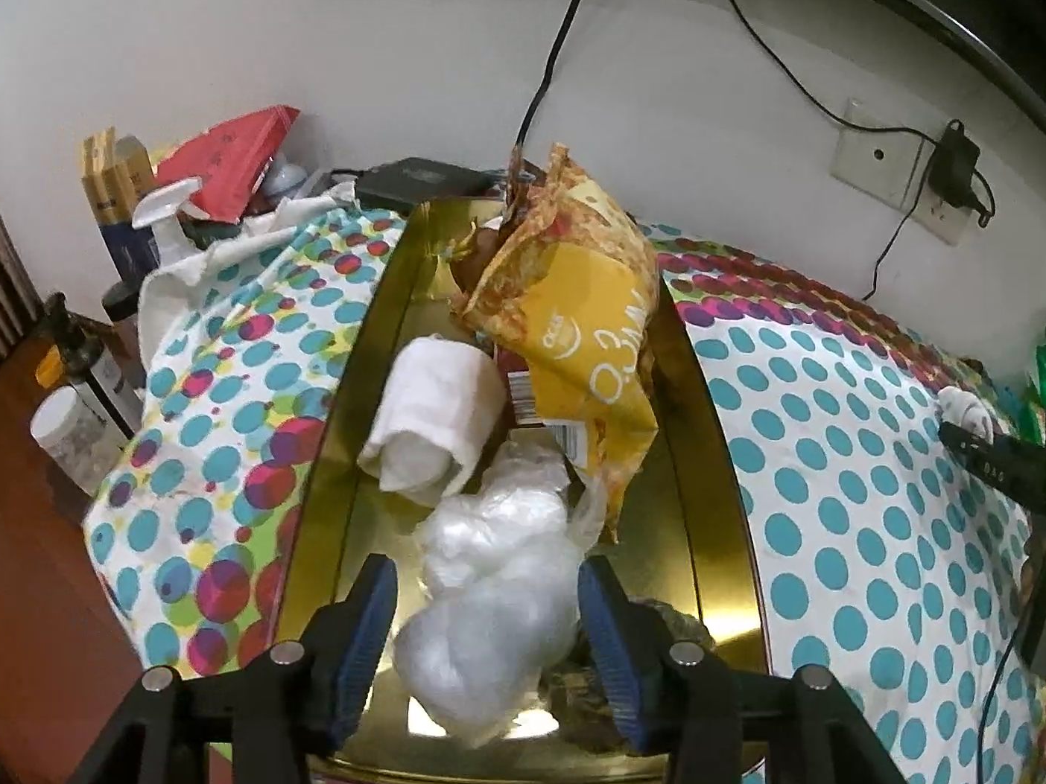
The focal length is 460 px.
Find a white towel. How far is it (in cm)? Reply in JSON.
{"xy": [441, 406], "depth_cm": 16.2}
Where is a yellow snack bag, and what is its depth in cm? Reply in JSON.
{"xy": [565, 295], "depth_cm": 13.7}
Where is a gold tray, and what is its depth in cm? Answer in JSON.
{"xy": [685, 554], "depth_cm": 18.9}
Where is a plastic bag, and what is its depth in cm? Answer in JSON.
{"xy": [503, 551], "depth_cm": 15.6}
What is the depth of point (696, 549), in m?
0.18
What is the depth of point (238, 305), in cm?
32.2
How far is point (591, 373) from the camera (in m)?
0.13
